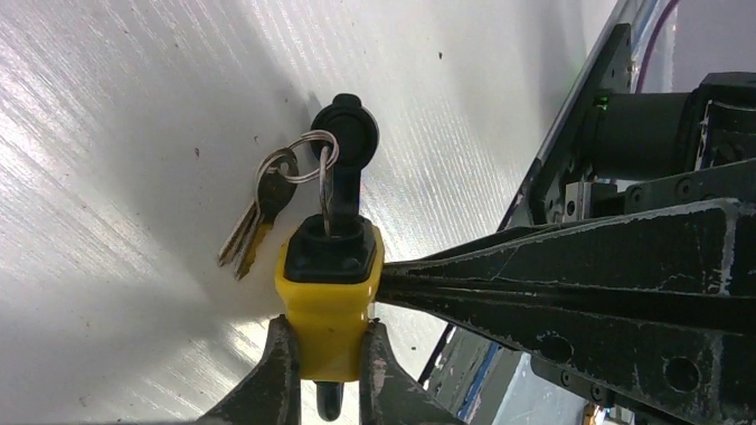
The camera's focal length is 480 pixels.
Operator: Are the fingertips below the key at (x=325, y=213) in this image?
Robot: Yes.
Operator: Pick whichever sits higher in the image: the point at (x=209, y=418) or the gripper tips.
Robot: The gripper tips are higher in the image.
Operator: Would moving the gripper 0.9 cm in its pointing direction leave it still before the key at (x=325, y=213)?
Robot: yes
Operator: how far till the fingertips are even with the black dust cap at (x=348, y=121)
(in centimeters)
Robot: The approach-axis offset between the TCP and the black dust cap at (x=348, y=121) is 5.1 cm.
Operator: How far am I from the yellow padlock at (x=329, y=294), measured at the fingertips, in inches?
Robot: The distance from the fingertips to the yellow padlock at (x=329, y=294) is 1.0 in.
